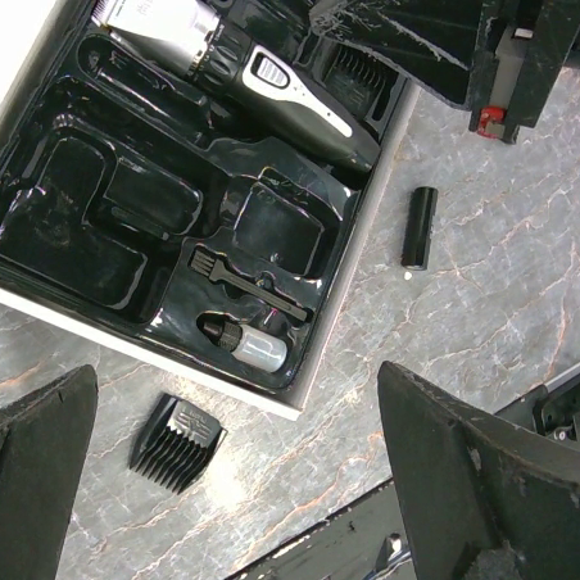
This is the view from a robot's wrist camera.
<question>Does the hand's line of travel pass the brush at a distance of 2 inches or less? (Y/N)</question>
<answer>N</answer>
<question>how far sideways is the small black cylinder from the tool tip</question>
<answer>5.6 inches to the right</answer>
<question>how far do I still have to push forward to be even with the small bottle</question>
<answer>3.4 inches</answer>
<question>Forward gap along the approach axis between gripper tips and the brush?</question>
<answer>4.6 inches</answer>
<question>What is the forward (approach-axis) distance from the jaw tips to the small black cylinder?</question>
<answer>8.8 inches</answer>
